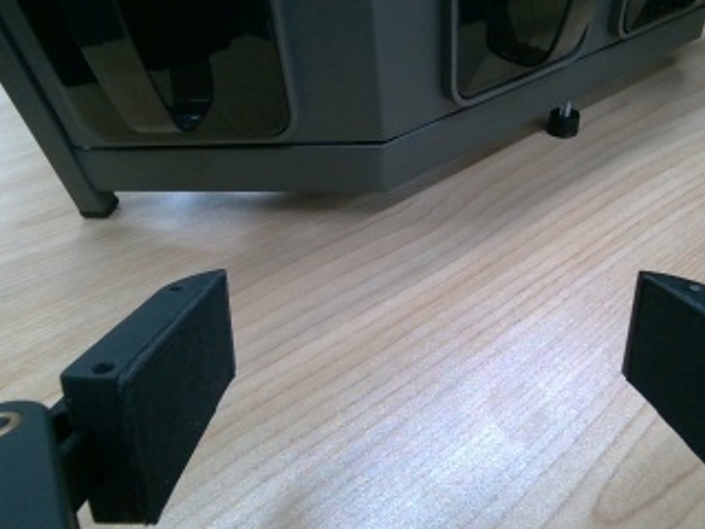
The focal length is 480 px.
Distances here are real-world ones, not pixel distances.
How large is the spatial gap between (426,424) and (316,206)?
4.08 inches

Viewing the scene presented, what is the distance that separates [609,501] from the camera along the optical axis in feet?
0.327

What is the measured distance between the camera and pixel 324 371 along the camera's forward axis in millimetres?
133

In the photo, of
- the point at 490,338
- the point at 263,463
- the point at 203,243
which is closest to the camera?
the point at 263,463

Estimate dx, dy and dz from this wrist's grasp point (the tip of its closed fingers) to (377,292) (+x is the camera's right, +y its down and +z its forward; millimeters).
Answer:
(-10, 2, 42)

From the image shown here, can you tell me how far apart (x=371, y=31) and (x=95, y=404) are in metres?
0.115

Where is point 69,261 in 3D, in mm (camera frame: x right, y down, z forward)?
(-102, -1, 179)

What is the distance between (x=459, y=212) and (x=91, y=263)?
136 mm

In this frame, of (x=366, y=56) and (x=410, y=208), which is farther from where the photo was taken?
(x=410, y=208)

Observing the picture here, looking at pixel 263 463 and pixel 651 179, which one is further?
pixel 651 179

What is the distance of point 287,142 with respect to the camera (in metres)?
0.160

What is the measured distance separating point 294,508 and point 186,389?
0.045 m

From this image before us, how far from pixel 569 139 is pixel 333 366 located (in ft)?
0.525

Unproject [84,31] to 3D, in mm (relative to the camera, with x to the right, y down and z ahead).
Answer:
(-67, -59, 124)

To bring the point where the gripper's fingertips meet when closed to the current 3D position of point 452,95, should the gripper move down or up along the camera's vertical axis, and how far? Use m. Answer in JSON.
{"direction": "up", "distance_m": 0.063}

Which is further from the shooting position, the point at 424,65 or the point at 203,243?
the point at 203,243

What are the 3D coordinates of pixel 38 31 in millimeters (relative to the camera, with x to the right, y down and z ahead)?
(-93, -69, 147)

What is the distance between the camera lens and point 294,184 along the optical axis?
0.556ft

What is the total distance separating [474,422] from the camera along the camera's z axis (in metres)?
0.117

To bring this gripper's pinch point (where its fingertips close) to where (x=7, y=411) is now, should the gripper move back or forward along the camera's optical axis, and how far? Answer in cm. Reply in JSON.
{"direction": "back", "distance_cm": 4.9}

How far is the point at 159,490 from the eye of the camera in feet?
0.232

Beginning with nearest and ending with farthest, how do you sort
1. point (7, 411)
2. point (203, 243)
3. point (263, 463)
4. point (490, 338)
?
point (7, 411) → point (263, 463) → point (490, 338) → point (203, 243)

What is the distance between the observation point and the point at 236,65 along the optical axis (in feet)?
0.463

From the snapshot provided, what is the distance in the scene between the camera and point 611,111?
234 mm

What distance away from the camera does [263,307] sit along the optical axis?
15.3 cm

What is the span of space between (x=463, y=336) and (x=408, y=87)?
3.12 inches

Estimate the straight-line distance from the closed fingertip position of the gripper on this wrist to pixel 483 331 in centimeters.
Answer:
3.6
